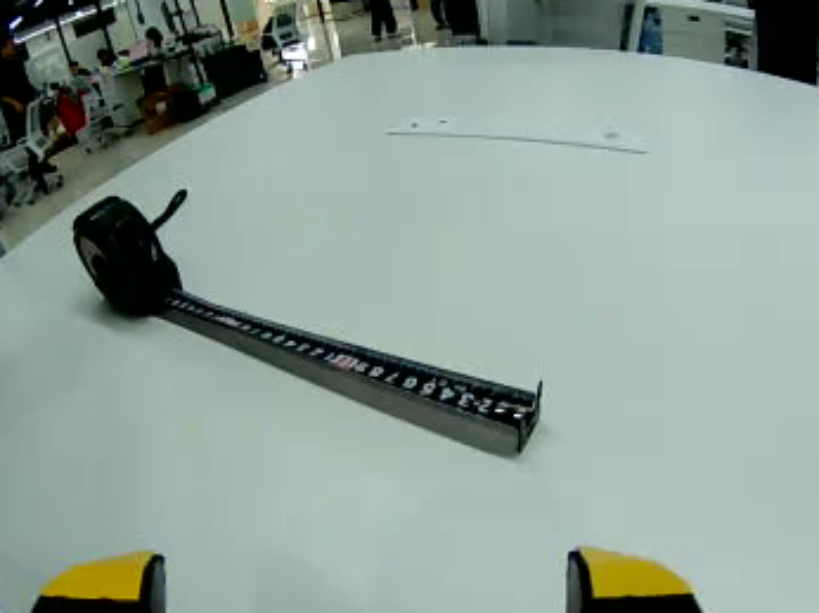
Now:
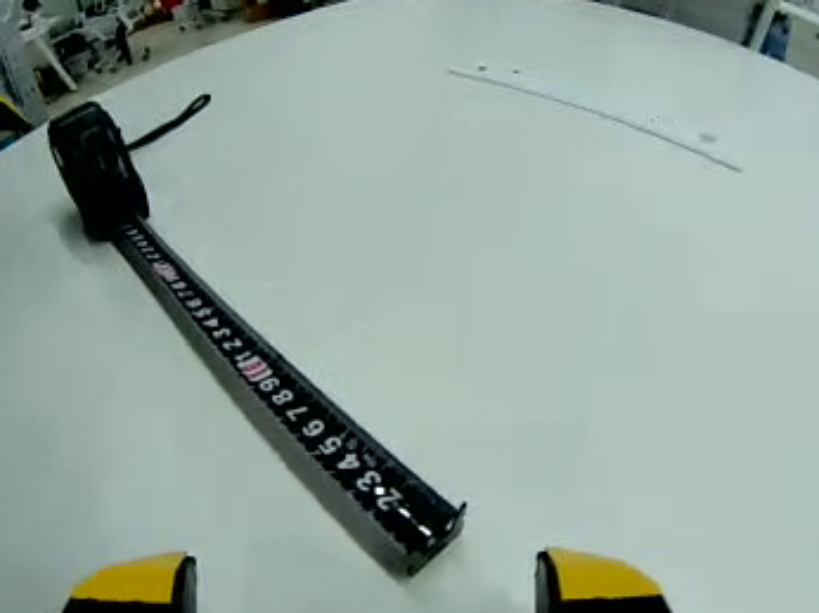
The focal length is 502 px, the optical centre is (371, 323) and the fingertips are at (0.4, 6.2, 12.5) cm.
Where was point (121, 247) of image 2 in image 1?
[169, 316]
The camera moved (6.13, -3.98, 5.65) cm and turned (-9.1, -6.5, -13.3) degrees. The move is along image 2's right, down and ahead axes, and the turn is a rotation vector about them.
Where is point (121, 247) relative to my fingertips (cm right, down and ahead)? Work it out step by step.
Match in image 1: (169, 316)
Lens distortion: too large to triangulate
Estimated depth ≈ 28.4 cm
Right of the camera ≈ -15.6 cm
Down from the camera ≈ -4.7 cm
Offset = (right, down, depth) − fingertips = (-15.6, -4.7, 28.4) − (0.4, 6.2, 12.5) = (-16.0, -10.9, 15.9) cm
If I closed now, would that point be between the fingertips? no
